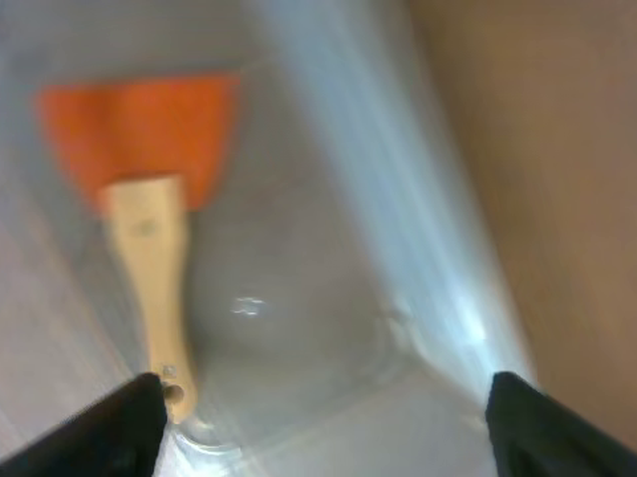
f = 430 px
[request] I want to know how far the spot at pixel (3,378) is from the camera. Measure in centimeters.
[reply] 24.0 cm.
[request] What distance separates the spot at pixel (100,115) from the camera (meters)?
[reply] 0.233 m.
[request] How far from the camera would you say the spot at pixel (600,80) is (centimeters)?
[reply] 28.9 cm.
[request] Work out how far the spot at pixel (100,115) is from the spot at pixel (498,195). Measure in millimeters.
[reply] 246 mm.
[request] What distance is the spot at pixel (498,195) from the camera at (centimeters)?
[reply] 28.3 cm.
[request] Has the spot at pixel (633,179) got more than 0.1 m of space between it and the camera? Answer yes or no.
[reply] Yes.
